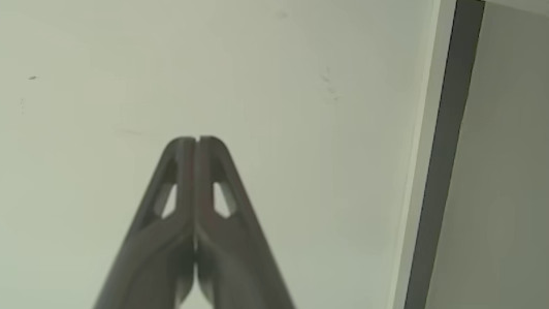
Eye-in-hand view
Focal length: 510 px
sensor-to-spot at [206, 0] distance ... 593 millimeters.
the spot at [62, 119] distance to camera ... 622 millimeters.
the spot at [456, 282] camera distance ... 809 millimeters.
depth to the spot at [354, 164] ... 745 millimeters.
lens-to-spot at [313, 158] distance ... 726 millimeters.
